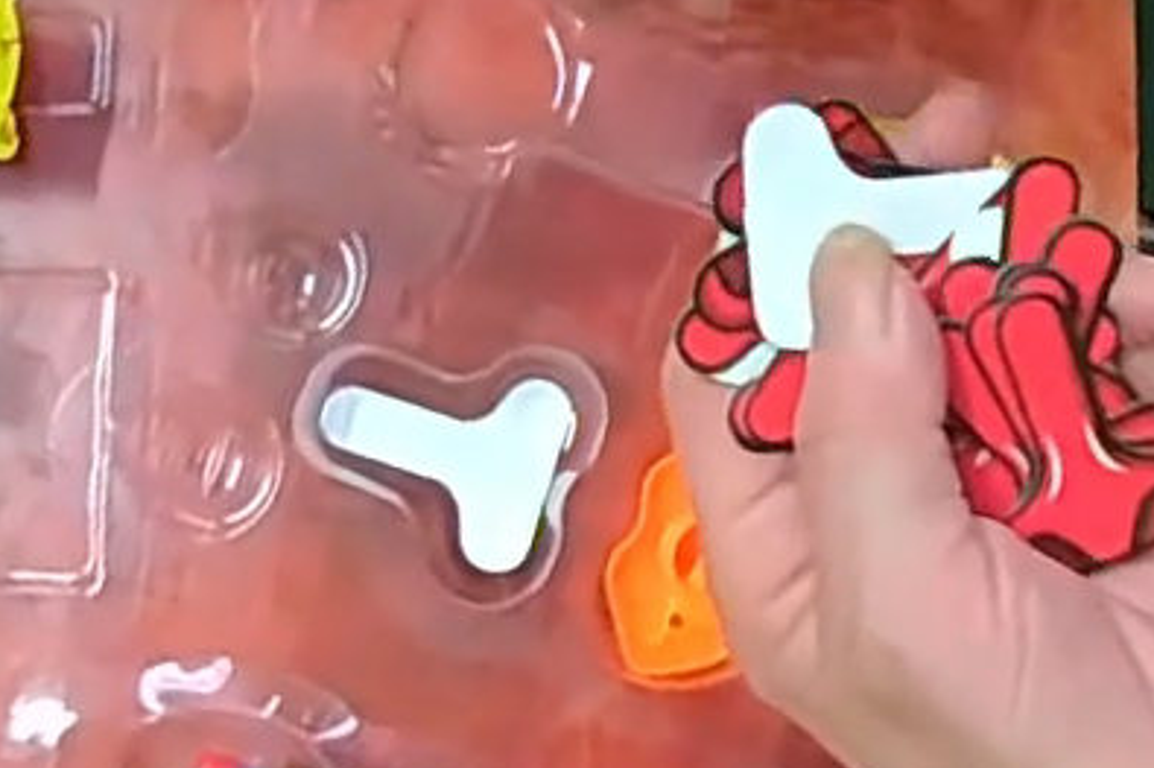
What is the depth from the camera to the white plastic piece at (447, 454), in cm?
30.7
